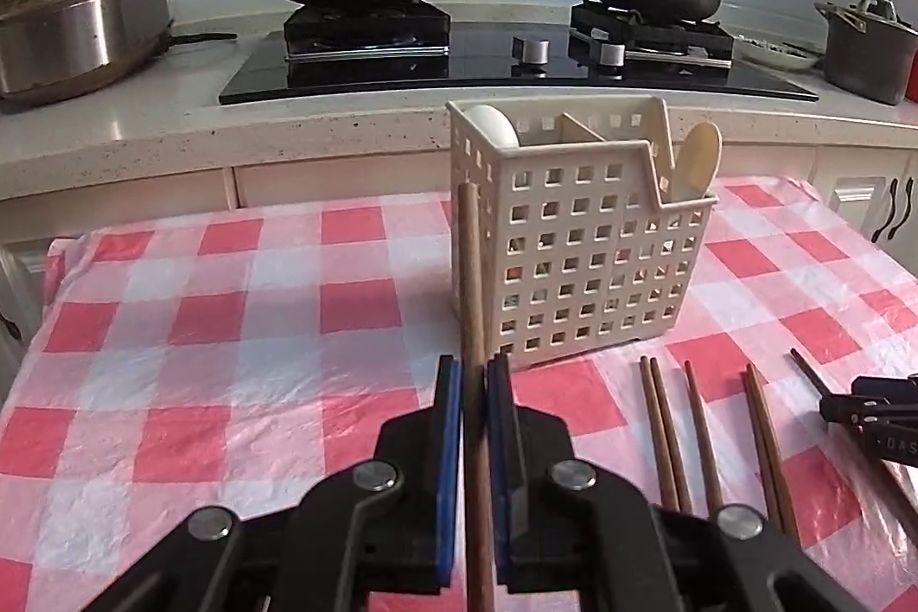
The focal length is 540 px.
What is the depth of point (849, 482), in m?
0.237
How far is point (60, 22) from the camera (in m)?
0.490
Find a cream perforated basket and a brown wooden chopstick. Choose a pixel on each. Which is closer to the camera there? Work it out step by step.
Cream perforated basket: at (589, 260), depth ≈ 29.4 cm
Brown wooden chopstick: at (882, 474), depth ≈ 23.6 cm
Compare the depths: 23.6 < 29.4
Answer: brown wooden chopstick
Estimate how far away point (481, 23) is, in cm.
91.5
